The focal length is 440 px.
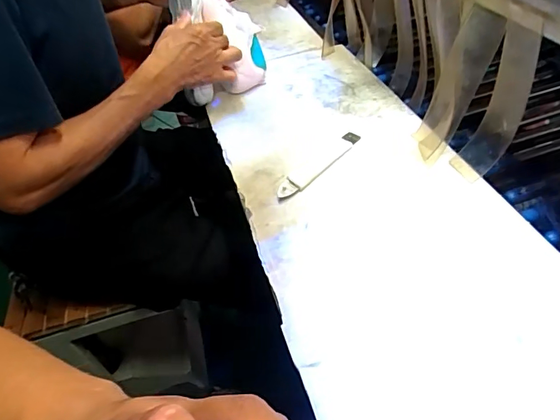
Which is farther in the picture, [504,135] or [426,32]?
[426,32]

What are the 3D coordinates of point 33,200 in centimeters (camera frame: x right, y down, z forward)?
(-30.0, -1.2, 55.9)

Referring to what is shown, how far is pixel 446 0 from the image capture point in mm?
537

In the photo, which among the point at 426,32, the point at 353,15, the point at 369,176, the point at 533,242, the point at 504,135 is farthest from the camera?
the point at 353,15

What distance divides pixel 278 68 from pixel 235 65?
0.14 m

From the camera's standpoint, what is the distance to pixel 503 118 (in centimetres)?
49.8

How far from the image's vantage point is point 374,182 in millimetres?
563

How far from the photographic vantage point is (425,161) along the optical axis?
0.57 m

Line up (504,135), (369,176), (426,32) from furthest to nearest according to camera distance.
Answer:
(426,32)
(369,176)
(504,135)

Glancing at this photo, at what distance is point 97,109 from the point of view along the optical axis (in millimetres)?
592

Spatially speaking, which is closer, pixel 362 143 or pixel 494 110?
pixel 494 110

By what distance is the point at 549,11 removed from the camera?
0.38 meters

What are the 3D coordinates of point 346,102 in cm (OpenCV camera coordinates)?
(11.0, -17.8, 71.9)

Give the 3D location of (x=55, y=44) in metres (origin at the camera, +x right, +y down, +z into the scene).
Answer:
(-0.264, -0.196, 0.538)

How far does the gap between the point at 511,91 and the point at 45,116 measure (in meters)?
0.53

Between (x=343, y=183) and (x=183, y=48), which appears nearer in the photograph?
(x=343, y=183)

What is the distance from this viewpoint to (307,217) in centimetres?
52.8

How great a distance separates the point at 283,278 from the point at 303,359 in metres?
0.10

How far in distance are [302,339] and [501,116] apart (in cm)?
34.4

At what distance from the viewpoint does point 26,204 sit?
0.56 meters

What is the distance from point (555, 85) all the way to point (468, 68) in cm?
36.7

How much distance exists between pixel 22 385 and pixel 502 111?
0.52 meters

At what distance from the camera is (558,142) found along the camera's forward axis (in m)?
0.65
